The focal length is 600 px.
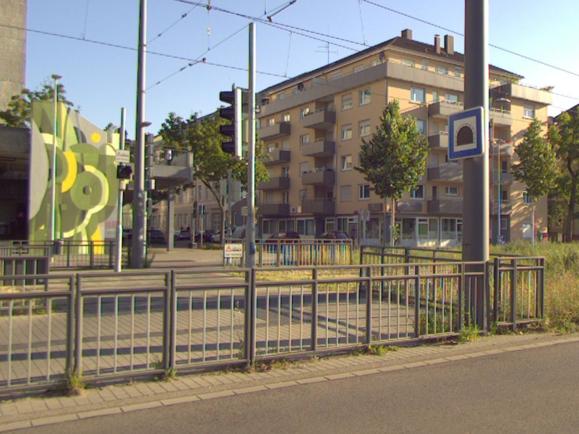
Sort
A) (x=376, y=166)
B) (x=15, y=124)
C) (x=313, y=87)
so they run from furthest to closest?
(x=313, y=87), (x=15, y=124), (x=376, y=166)

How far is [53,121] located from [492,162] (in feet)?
130

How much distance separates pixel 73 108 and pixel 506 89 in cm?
3917

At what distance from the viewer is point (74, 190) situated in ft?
118

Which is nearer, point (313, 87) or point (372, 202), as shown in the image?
point (372, 202)

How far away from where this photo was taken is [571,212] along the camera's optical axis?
5863 centimetres

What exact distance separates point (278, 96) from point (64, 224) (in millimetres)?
35205

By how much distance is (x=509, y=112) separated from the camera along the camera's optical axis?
56556mm

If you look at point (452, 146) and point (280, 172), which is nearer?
point (452, 146)

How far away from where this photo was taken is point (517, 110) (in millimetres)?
57182

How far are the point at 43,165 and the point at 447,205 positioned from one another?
32557 mm

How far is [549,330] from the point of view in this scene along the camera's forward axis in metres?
7.74

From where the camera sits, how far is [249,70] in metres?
10.1

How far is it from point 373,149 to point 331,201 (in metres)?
33.6

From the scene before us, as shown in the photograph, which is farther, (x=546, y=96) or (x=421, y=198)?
(x=546, y=96)

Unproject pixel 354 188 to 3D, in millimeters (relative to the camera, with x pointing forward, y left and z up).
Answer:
(54499, -5996, 2479)

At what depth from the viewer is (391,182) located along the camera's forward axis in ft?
77.6

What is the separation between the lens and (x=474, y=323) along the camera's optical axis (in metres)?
7.53

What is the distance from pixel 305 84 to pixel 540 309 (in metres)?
57.9

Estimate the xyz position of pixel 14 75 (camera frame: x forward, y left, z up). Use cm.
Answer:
(5327, 2288, 1149)

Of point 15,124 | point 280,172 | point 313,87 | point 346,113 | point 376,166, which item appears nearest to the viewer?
point 376,166

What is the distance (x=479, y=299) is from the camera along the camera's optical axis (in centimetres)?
758

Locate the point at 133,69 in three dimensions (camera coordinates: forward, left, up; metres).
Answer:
(21.26, 5.28, 4.86)
